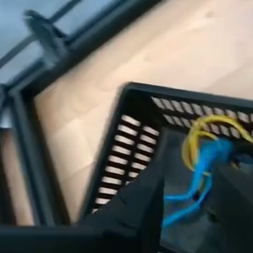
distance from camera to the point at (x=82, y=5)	61 in.
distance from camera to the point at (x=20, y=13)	71 in.
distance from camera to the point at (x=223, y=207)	3 in.
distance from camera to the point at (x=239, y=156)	6 in.
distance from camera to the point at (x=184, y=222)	7 in.
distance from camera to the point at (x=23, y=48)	67 in.
